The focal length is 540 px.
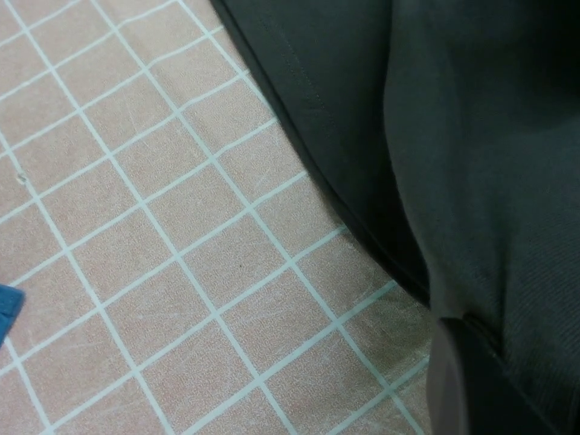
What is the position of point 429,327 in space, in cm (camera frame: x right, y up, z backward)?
(7.0, -5.5, -27.6)

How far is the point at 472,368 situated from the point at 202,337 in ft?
0.662

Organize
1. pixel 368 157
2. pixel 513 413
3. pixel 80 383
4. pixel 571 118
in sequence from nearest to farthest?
pixel 513 413
pixel 571 118
pixel 80 383
pixel 368 157

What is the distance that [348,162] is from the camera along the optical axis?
31.4 cm

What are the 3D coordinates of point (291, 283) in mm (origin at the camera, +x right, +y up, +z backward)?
(1, -35, -289)

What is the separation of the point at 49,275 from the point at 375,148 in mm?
196

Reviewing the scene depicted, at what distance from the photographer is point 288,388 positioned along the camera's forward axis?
26.7 centimetres

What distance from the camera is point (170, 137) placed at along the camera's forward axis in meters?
0.332

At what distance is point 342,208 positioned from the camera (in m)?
0.304

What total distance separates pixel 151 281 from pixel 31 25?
0.705ft

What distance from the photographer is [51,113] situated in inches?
13.56

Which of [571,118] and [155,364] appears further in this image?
[155,364]

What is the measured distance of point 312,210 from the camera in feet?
1.005

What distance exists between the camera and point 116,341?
0.921 feet

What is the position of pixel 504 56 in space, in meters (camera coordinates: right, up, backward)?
(0.099, 0.075, -0.258)

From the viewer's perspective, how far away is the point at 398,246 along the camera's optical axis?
29.0cm

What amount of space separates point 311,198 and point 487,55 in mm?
114

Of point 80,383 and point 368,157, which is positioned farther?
point 368,157

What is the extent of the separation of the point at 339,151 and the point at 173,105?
11.0 cm

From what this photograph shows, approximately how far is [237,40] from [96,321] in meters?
0.198

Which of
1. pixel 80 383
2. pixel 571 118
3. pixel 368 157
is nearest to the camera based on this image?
pixel 571 118

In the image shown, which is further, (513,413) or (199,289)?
(199,289)

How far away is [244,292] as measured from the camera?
0.288 metres
